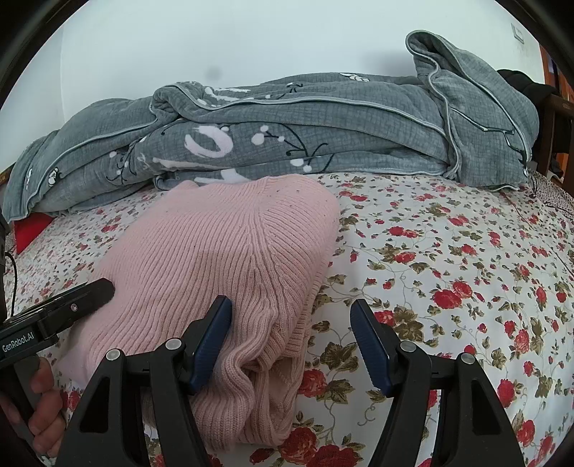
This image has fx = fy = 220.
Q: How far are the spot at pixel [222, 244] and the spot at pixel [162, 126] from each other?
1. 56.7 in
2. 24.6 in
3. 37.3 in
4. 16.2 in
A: 4
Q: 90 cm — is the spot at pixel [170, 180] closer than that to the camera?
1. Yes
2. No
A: 1
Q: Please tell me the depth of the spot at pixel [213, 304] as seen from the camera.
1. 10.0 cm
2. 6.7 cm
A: 1
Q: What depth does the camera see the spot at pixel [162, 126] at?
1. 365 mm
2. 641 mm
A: 1
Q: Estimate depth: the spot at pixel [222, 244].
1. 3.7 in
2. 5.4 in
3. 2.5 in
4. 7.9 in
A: 2
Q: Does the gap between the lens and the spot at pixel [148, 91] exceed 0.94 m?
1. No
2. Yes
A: 1
